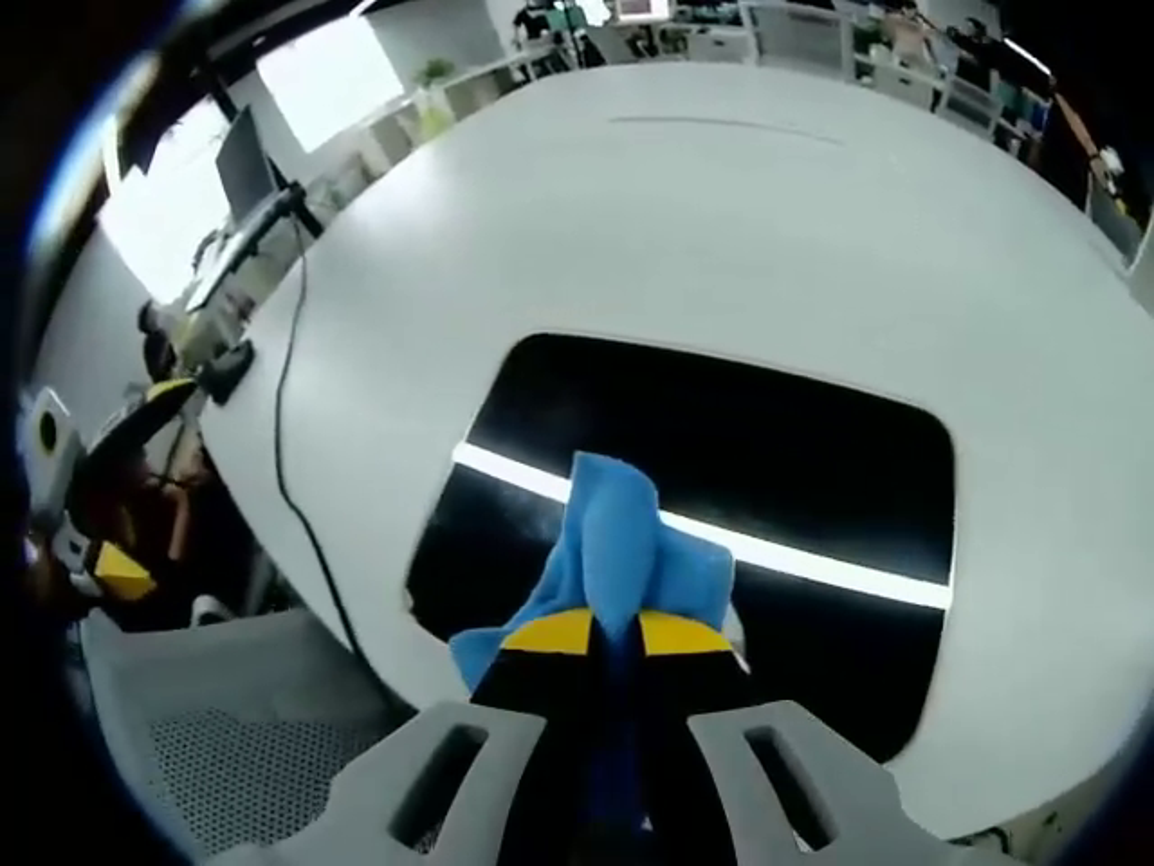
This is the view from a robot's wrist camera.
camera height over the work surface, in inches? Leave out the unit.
5.7
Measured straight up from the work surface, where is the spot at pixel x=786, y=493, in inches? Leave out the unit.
0.0
